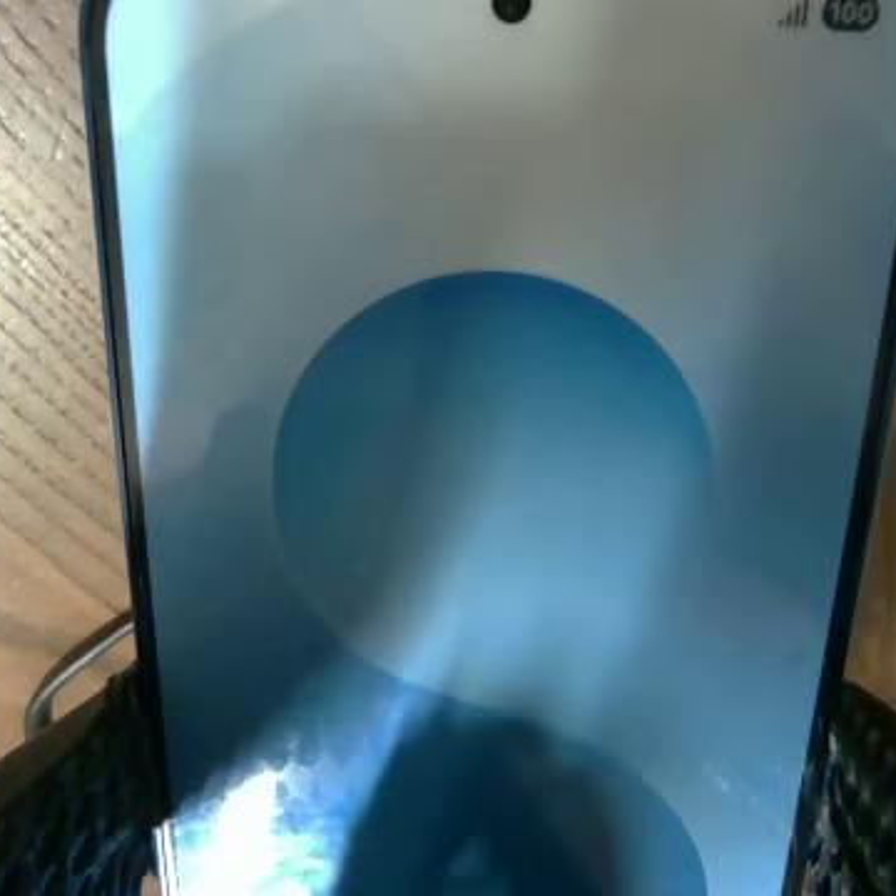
Follow the gripper's pointing line: does it get within 3 centimeters of the phone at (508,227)? Write 1 for yes and 0 for no.
=> 0
What's the distance from my viewpoint to the phone in centimeters? Tell me briefly.
=> 7.4 centimeters.
